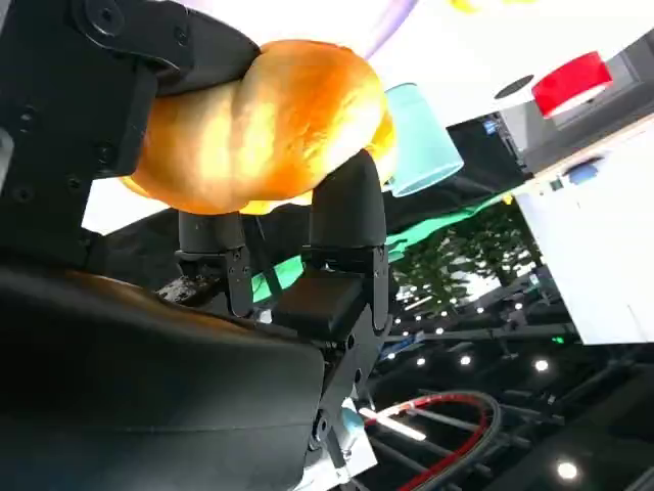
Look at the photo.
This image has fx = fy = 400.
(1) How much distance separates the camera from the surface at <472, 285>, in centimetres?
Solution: Roughly 475.0 centimetres from the viewpoint.
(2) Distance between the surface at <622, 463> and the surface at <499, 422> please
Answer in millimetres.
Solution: approx 1310 millimetres
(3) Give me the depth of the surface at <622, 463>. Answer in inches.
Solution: The depth is 122.1 inches.
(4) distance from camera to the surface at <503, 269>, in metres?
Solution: Looks like 4.481 metres.
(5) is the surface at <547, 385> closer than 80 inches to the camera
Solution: No
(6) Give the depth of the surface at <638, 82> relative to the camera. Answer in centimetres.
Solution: 172.1 centimetres or so.
